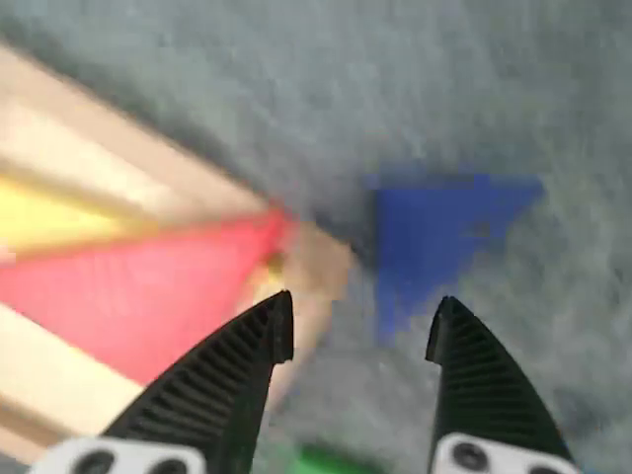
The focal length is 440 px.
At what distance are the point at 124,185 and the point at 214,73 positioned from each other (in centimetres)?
4.3

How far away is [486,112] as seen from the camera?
13.1 centimetres

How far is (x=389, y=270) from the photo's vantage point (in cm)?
14.2

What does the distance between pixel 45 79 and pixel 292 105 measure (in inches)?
2.62

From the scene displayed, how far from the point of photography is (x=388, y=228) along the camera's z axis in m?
0.139

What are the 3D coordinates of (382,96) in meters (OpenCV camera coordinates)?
(0.016, -0.041, 0.129)

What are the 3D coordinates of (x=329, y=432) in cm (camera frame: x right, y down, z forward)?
(0.1, 7.0, 16.0)

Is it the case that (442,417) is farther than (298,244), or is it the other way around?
(298,244)

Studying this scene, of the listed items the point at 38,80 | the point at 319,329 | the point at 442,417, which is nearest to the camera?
the point at 442,417

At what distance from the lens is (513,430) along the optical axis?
84 mm

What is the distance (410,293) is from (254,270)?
51mm

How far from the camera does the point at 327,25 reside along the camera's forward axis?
12.5 cm

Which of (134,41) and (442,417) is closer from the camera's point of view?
(442,417)

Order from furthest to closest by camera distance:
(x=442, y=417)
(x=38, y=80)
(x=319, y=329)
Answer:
(x=319, y=329) → (x=38, y=80) → (x=442, y=417)

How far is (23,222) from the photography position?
0.135m

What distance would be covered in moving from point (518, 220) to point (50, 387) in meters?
0.165

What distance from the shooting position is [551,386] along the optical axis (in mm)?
155

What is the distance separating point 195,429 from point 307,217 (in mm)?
76

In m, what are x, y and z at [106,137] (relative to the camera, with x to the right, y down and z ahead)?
(-0.061, -0.028, 0.124)

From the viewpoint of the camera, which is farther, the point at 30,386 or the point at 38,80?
the point at 30,386

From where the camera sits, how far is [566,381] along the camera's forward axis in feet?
0.505

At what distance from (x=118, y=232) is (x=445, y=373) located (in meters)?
0.102

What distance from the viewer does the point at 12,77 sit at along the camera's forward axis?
0.120 meters
